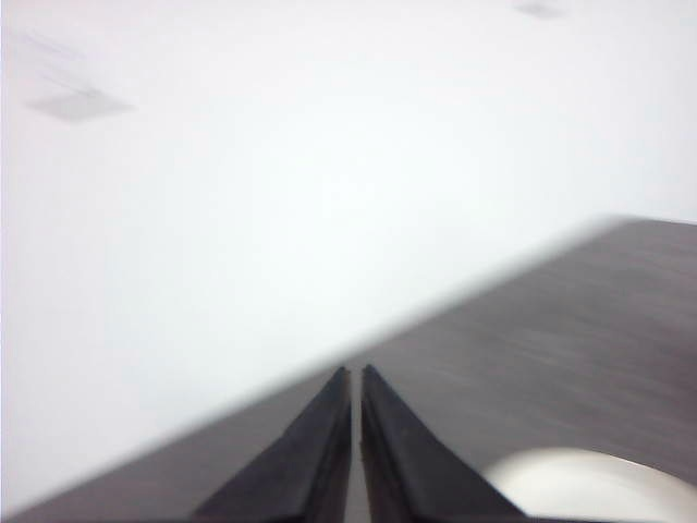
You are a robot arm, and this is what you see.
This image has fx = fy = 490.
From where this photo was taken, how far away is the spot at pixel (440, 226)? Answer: 91 cm
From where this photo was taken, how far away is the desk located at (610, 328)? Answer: 76 cm
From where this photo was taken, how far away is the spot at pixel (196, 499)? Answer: 60 cm
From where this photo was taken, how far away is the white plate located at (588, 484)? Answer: 49 cm
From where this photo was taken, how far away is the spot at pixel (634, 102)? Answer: 109 cm
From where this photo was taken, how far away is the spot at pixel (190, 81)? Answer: 63 cm
